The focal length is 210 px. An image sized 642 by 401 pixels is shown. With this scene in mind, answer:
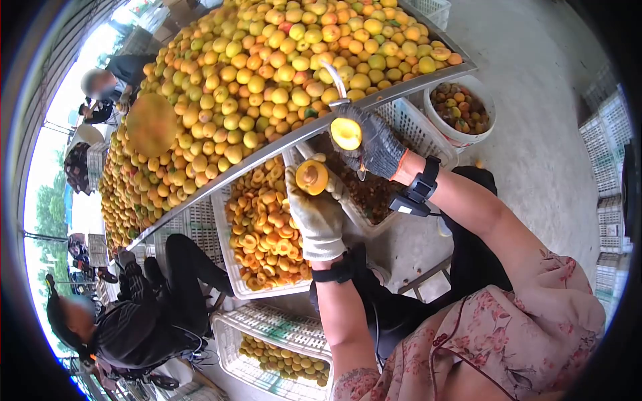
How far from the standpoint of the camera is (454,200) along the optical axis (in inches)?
10.27

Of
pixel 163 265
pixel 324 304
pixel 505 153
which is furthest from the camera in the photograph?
pixel 163 265

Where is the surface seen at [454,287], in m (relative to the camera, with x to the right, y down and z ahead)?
(0.332, 0.247, 0.407)

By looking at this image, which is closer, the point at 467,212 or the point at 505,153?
the point at 467,212

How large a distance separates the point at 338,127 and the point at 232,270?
0.632m

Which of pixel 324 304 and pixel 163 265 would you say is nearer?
pixel 324 304

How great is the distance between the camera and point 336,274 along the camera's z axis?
300 mm

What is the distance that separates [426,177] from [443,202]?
0.158 ft

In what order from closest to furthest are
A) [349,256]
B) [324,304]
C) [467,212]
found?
1. [467,212]
2. [324,304]
3. [349,256]

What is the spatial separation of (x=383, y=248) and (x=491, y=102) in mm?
671

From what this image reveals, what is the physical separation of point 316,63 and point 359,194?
0.490 m

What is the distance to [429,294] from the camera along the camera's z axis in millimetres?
666

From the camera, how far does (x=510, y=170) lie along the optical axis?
23.67 inches

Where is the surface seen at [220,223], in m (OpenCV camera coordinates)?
(-0.386, 0.120, 0.684)

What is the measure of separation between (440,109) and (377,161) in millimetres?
483

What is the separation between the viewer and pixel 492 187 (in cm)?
31.9

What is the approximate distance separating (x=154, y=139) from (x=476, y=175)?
868mm

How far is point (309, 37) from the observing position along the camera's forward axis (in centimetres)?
37.8

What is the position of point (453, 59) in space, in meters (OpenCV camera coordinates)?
(0.304, -0.311, 0.340)

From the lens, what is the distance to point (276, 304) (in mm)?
849

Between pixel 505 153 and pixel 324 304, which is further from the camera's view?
pixel 505 153

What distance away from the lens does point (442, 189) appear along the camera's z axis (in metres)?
0.263

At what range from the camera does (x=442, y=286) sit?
2.173 feet
